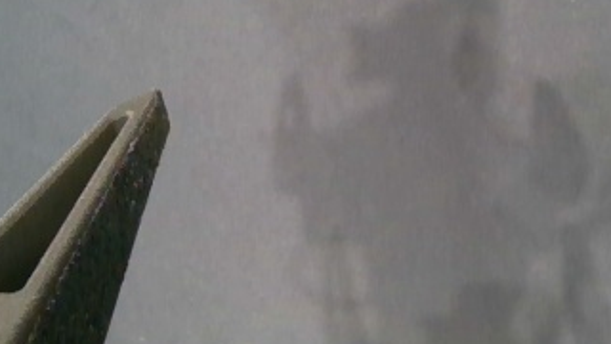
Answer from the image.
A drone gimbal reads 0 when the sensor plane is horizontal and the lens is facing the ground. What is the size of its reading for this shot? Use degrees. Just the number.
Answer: 19
